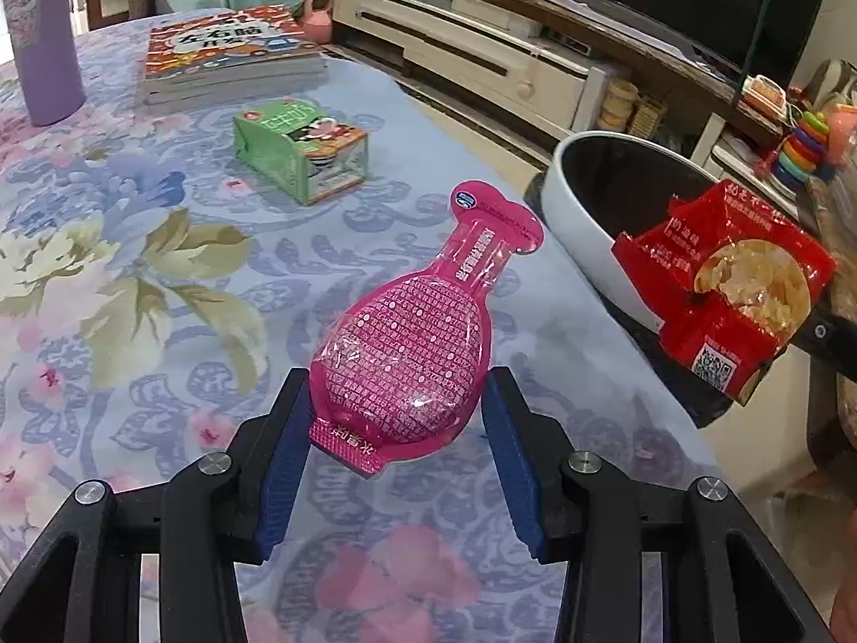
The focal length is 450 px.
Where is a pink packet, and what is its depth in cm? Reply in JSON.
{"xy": [400, 366], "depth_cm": 11.8}
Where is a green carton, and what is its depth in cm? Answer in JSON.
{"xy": [316, 156], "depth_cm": 24.0}
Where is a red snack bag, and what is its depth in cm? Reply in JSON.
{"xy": [731, 279], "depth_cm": 12.1}
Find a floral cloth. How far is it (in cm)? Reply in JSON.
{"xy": [105, 295], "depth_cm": 19.0}
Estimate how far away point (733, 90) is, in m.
0.891
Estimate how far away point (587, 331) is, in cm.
21.5
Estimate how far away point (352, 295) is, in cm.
21.2
